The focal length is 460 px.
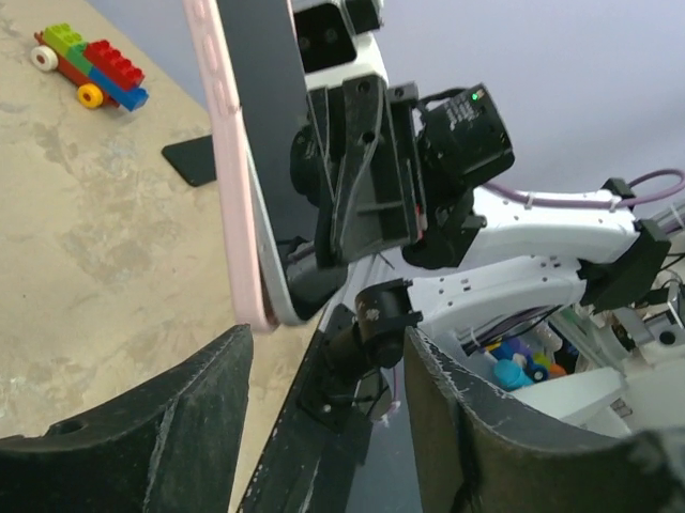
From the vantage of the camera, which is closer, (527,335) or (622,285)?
(622,285)

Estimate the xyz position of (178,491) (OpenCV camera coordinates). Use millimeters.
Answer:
(-30, 43, 84)

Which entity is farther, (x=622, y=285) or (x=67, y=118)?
(x=67, y=118)

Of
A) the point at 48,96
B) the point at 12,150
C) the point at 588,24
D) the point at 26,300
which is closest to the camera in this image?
the point at 26,300

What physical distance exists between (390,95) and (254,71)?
4.85 inches

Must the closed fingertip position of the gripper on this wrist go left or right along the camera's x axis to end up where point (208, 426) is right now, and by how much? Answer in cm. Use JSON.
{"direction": "left", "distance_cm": 2.5}

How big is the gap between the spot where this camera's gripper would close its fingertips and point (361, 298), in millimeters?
415

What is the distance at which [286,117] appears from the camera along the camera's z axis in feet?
0.63

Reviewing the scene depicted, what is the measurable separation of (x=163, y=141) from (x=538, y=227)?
51.1cm

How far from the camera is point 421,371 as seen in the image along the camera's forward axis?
0.369ft

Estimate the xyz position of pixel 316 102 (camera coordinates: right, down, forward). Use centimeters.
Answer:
(-1.5, -9.1, 27.0)

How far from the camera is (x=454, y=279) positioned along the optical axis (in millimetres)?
534

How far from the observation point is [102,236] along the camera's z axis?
49.7 centimetres

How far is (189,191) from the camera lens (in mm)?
631

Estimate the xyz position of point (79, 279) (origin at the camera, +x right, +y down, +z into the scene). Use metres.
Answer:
(-0.257, 0.023, 0.453)

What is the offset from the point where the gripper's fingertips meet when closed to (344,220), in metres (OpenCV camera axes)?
(0.006, -0.042, 0.069)

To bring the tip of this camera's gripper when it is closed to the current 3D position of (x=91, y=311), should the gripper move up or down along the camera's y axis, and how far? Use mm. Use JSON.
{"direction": "down", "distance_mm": 27}

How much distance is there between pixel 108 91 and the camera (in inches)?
23.13

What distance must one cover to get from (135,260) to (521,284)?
0.43m

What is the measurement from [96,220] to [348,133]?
1.210 feet

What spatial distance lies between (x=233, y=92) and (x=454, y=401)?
12.1cm

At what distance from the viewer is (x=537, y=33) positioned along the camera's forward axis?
625mm

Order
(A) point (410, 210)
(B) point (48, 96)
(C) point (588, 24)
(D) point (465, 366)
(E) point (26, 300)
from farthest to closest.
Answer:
1. (D) point (465, 366)
2. (C) point (588, 24)
3. (B) point (48, 96)
4. (E) point (26, 300)
5. (A) point (410, 210)

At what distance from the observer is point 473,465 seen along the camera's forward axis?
0.07 m

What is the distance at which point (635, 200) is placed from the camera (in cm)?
46.6

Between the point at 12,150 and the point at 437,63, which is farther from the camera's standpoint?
the point at 437,63

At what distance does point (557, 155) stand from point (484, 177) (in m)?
0.42
